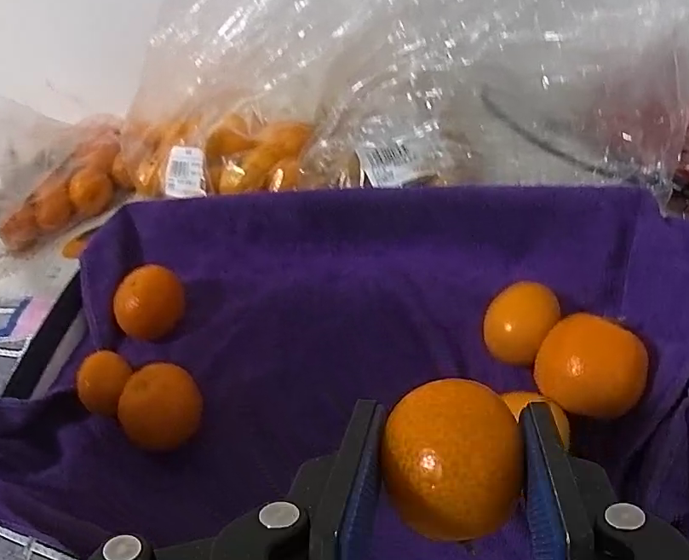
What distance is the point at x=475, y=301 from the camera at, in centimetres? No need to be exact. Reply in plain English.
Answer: Relative to the camera, the point at x=475, y=301 sits at a depth of 24 cm.
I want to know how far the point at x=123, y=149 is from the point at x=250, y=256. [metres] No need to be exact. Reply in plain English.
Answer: The distance from the point at x=123, y=149 to the point at x=250, y=256 is 0.21 m.
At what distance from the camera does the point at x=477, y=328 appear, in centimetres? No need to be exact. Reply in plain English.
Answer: From the viewpoint of this photo, the point at x=477, y=328 is 23 cm away.
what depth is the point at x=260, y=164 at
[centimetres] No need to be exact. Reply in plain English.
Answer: Looking through the camera, the point at x=260, y=164 is about 34 cm away.
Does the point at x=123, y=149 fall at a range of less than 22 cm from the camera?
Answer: no
